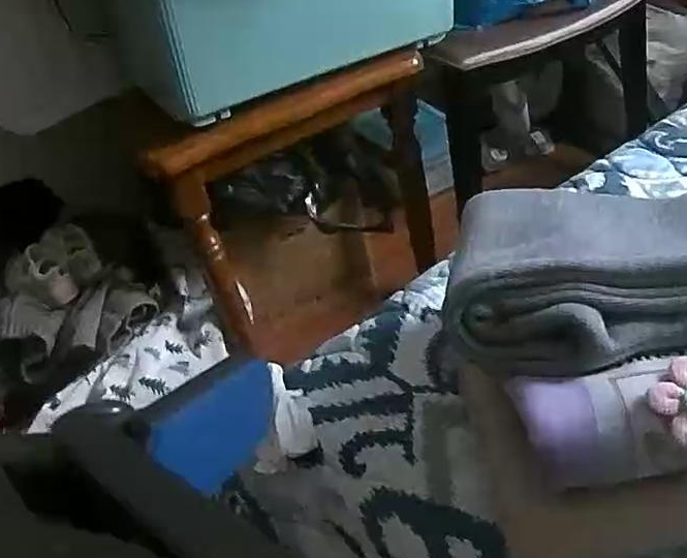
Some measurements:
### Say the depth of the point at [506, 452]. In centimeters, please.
Roughly 35 centimeters

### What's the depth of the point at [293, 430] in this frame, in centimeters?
Roughly 46 centimeters

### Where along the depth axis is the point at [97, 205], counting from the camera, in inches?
Roughly 49 inches

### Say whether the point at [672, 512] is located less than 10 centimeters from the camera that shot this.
No

